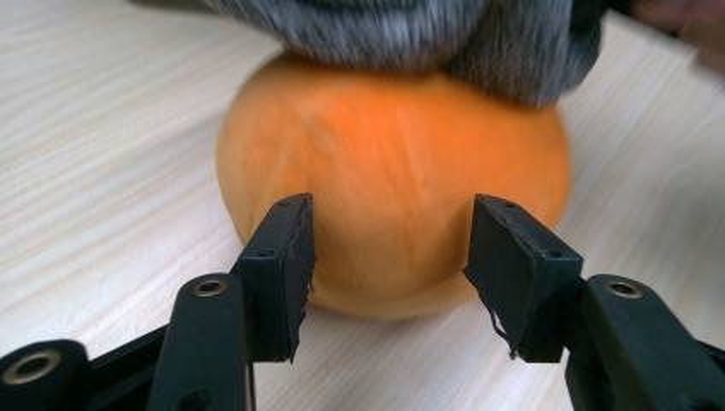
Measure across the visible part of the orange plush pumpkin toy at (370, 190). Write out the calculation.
Actual span ≈ 12.5 cm
Edges: (218, 171), (559, 215)
Apparent span = √((559 - 218)² + (215 - 171)²) = 344 px
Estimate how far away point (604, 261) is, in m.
0.193
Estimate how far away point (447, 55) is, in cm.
12.2
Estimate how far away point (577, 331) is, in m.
0.069
